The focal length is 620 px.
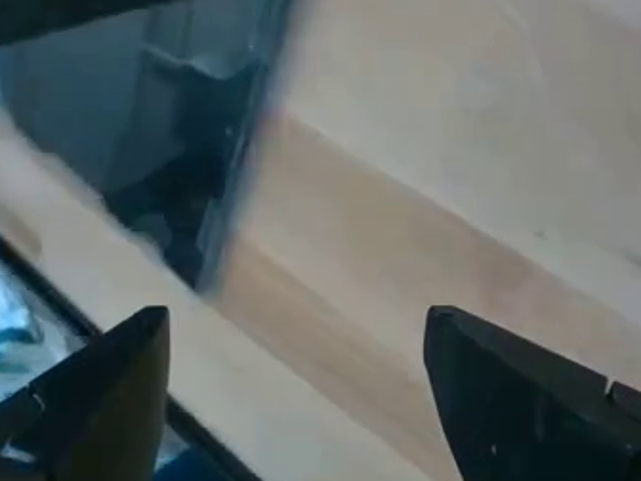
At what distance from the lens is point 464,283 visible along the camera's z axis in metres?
0.139

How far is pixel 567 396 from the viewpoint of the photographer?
76 millimetres

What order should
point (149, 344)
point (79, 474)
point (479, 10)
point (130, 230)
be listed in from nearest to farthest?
point (79, 474)
point (149, 344)
point (479, 10)
point (130, 230)

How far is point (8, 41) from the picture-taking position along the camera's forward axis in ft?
0.690

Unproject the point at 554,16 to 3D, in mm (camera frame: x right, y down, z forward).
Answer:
(38, -37, 107)

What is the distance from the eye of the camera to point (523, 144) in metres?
0.119

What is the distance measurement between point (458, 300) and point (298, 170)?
0.161 ft

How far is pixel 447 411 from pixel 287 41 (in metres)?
0.087

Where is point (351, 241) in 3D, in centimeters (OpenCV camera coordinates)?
(0.7, 0.0, 15.4)

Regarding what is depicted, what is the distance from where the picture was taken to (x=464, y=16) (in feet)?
0.378

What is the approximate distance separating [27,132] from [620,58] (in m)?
0.203

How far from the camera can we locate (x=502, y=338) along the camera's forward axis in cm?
9.5

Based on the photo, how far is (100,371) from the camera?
7.6cm

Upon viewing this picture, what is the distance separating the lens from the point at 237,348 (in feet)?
0.663

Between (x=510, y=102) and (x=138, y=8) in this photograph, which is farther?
(x=138, y=8)

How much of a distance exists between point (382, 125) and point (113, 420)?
87mm

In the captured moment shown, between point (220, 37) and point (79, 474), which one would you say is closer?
point (79, 474)

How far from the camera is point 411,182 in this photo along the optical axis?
13.7 centimetres

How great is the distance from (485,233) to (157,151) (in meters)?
0.103

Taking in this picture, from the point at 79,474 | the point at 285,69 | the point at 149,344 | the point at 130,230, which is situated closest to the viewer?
the point at 79,474

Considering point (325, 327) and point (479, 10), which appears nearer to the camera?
point (479, 10)

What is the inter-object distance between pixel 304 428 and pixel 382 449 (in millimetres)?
30

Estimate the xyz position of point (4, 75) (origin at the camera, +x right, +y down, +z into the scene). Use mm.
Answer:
(-119, -62, 222)
